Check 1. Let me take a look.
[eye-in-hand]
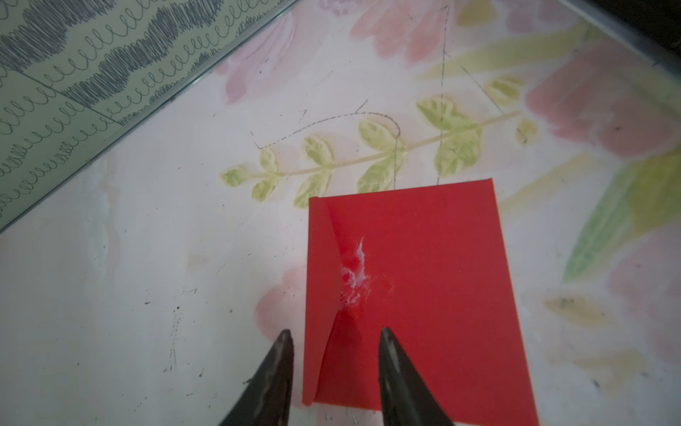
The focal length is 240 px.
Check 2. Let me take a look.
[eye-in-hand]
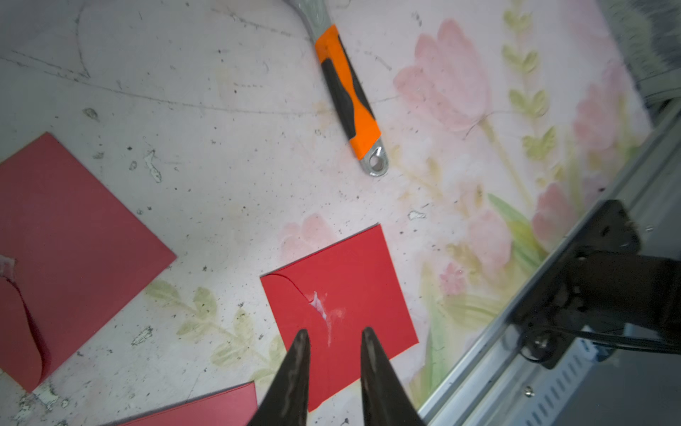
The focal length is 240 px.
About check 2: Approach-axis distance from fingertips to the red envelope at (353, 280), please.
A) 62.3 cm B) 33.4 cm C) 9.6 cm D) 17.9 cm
C) 9.6 cm
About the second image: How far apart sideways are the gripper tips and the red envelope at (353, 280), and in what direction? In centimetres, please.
right 1.6 cm
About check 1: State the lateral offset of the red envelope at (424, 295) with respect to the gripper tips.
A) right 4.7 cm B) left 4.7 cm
A) right 4.7 cm
